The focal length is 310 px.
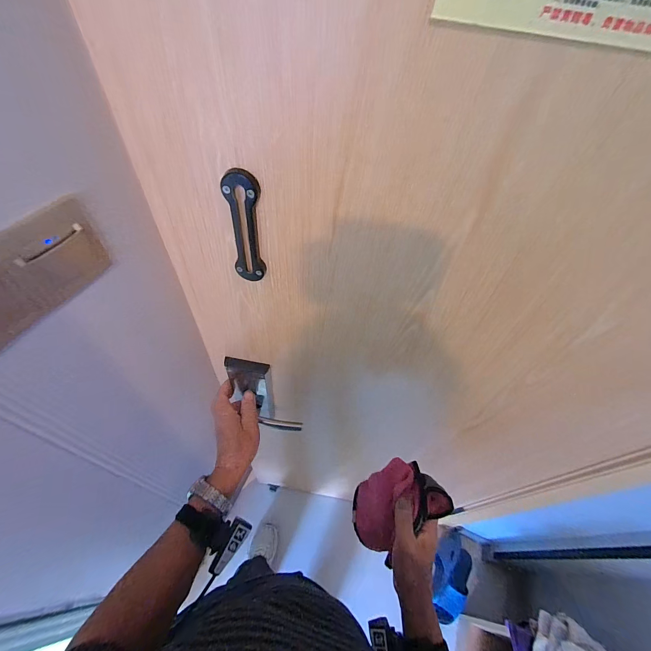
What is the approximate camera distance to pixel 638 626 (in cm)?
82.5

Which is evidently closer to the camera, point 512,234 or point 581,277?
point 512,234

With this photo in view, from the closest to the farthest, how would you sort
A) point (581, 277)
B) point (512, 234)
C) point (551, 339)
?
1. point (512, 234)
2. point (581, 277)
3. point (551, 339)

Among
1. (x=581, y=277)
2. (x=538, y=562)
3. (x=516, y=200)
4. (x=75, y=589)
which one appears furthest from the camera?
(x=538, y=562)

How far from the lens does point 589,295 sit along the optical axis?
0.323 metres

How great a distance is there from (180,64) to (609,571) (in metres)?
1.460

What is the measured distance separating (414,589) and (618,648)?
950 mm

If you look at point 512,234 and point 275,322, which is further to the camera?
point 275,322

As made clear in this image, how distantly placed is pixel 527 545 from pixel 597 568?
0.633 feet

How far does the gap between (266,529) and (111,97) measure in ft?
4.597

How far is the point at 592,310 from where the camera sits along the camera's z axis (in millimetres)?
334

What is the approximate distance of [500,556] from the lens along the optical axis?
3.903 feet

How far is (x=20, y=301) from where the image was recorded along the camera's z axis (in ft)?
0.988

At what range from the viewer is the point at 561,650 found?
70.9 centimetres

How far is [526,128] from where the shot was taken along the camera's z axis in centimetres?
21.4

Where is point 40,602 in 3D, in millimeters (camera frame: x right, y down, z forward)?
(-470, 456, 513)

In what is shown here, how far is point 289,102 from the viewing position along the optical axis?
0.223 m

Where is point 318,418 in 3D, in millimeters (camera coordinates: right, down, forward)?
(-29, 371, 1237)

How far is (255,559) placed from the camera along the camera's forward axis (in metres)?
1.158

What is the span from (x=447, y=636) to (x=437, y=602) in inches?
3.64

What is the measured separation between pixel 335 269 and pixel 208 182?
149 mm

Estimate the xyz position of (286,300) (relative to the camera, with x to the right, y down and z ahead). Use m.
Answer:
(-0.050, -0.032, 0.393)

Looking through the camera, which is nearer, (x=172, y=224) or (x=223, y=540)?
(x=172, y=224)
